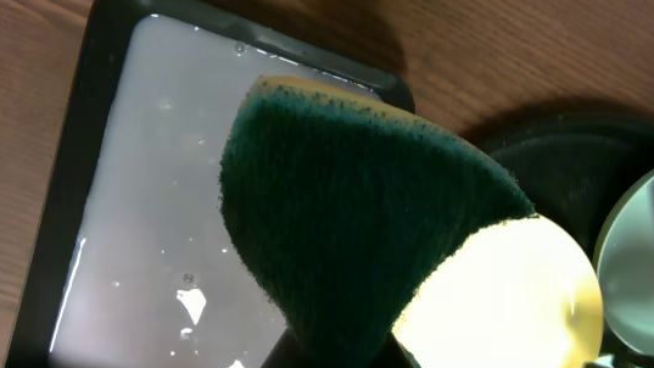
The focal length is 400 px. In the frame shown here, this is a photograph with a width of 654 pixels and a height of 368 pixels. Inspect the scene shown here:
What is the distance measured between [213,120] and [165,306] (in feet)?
0.44

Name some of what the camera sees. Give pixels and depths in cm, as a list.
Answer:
- sponge (359, 202): 6.7 cm

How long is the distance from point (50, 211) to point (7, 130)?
0.232 feet

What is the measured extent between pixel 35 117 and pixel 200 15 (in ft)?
0.41

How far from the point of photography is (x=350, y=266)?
67mm

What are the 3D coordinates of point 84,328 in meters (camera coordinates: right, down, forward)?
(-0.166, 0.099, 0.271)

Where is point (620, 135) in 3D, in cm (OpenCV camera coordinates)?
(22.4, -3.7, 29.3)

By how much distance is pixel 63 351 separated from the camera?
27.2cm

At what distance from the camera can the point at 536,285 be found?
29.9 cm

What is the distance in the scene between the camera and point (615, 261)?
1.010 ft

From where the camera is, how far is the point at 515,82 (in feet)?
0.95

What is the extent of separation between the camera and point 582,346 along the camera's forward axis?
0.30m

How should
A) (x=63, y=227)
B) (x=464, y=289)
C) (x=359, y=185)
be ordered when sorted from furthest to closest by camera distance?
(x=464, y=289) > (x=63, y=227) > (x=359, y=185)

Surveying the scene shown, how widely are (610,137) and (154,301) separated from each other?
0.36 metres

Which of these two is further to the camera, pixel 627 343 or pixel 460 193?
pixel 627 343

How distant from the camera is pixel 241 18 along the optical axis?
0.760ft

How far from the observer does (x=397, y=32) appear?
27.3 centimetres

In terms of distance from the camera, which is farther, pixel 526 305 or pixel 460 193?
pixel 526 305
